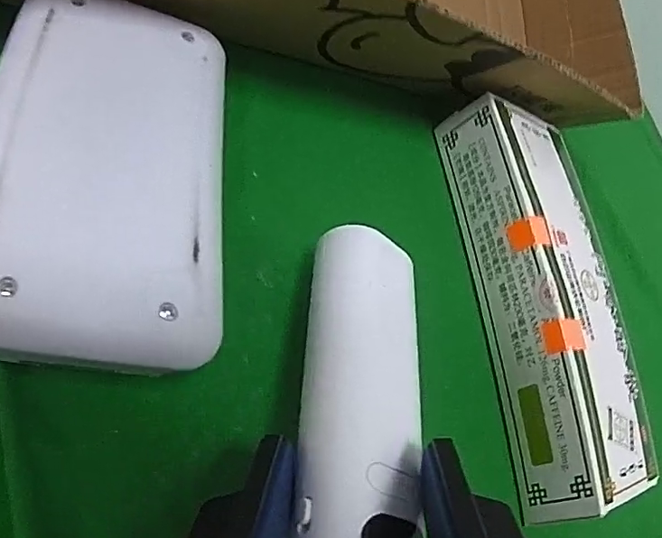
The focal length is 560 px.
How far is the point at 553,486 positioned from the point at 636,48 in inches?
26.08

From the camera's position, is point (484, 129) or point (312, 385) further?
point (484, 129)

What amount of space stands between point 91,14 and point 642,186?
1.485 ft

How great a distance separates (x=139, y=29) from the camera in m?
0.141

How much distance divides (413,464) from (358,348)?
0.032 metres

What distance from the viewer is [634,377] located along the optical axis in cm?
21.3

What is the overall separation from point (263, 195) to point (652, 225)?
0.372 m

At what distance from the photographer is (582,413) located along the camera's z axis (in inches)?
7.02

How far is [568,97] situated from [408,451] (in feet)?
0.638

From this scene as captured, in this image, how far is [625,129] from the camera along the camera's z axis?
46.8 centimetres

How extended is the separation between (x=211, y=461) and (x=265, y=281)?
57mm

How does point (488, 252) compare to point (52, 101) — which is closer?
point (52, 101)

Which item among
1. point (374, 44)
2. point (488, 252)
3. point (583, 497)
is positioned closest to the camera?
point (583, 497)

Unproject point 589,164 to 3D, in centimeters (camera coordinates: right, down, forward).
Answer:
(18.2, -7.6, 36.0)

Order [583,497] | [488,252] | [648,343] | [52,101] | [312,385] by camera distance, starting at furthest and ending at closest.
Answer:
[648,343], [488,252], [583,497], [312,385], [52,101]

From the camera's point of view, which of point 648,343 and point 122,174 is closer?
point 122,174

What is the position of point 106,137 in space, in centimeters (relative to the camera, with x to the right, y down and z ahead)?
(-5.4, -3.2, 12.3)

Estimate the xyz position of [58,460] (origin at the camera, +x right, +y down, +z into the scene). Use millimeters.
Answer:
(-63, 43, 111)

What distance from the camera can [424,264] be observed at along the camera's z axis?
8.41 inches

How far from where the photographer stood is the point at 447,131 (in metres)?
0.247

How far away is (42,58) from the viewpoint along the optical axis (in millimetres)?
119

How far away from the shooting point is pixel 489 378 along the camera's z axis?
0.212 metres

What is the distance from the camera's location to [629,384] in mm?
207
